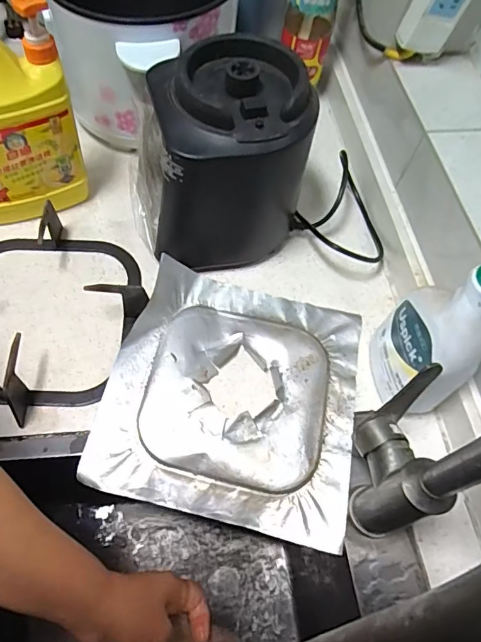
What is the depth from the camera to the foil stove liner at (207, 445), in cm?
49.4
